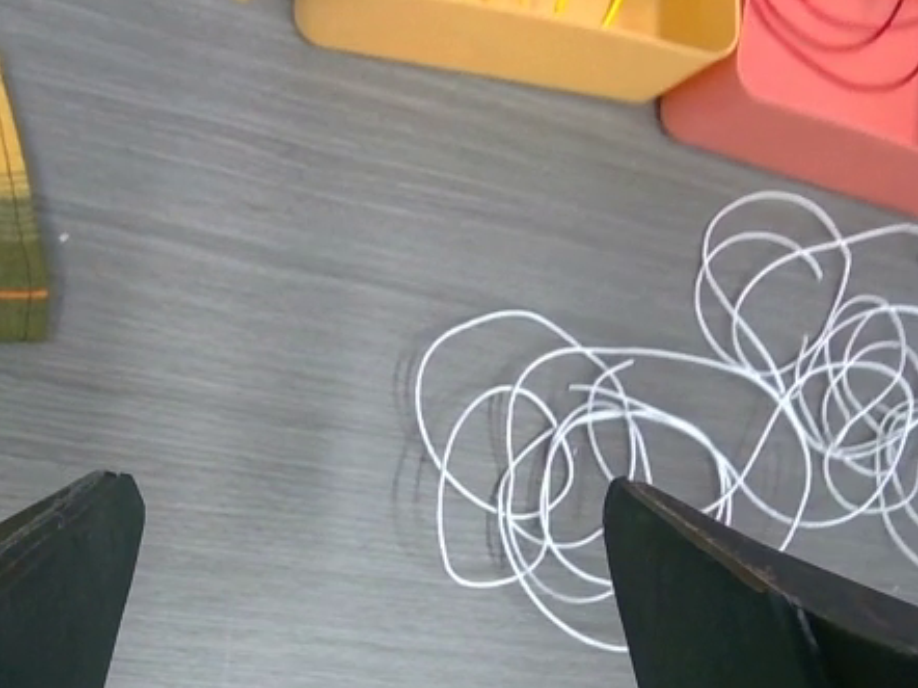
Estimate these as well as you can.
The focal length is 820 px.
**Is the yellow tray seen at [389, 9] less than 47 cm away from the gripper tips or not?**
Yep

